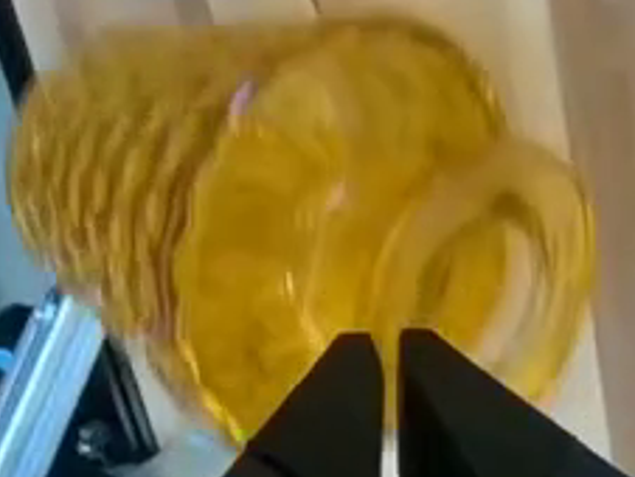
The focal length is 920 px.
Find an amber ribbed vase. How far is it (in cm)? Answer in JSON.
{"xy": [254, 234], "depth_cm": 13.8}
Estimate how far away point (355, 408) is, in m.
0.083
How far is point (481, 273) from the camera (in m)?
0.142
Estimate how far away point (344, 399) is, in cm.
8.5
